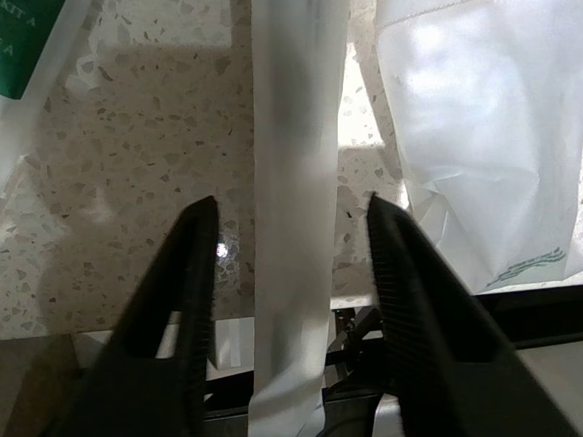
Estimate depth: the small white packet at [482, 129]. roughly 123 millimetres
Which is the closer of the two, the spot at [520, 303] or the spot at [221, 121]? the spot at [221, 121]
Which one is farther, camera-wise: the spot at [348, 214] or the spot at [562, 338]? the spot at [562, 338]
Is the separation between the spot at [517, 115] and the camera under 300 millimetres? yes
